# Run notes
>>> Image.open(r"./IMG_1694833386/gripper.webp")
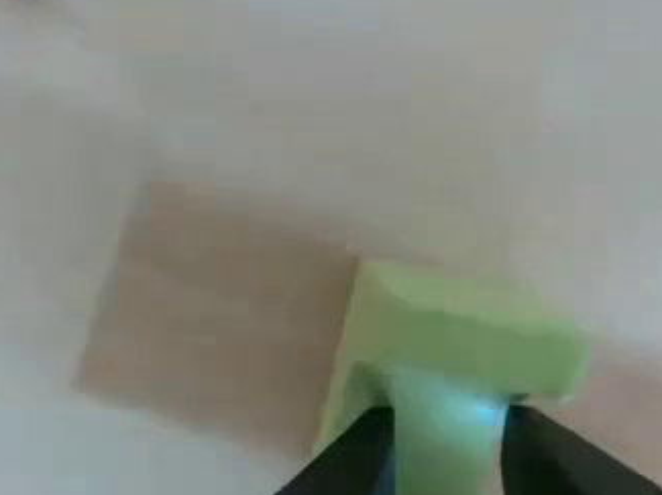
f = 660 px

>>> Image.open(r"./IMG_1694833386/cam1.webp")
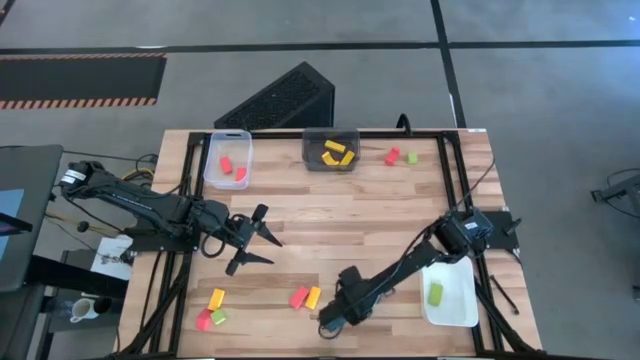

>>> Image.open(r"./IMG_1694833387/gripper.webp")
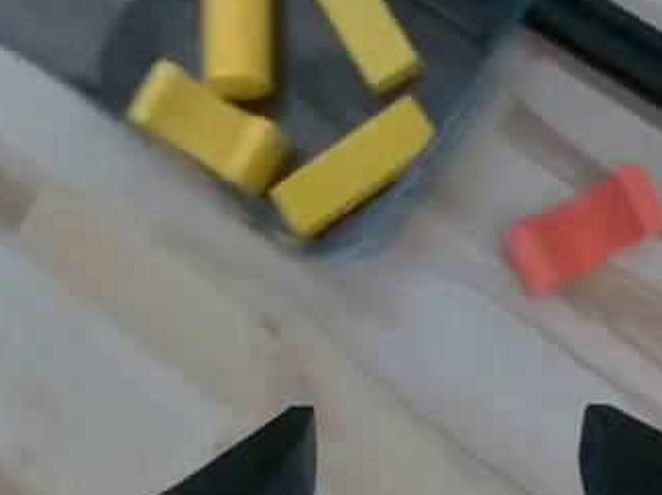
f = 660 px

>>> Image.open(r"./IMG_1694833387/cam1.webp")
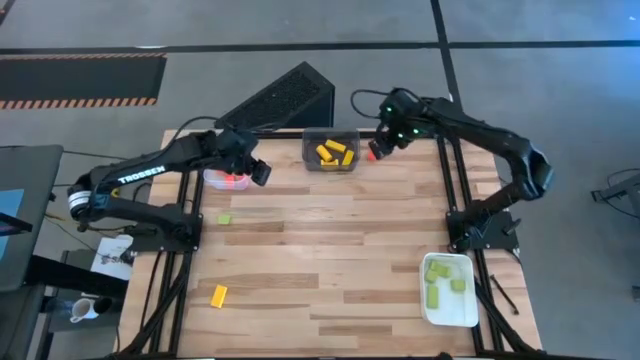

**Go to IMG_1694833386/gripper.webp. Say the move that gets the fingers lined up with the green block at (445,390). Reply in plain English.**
Go 0.0 cm to the left and 0.1 cm up.

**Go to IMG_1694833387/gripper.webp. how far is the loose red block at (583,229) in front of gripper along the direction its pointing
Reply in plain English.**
17.5 cm along the approach axis.

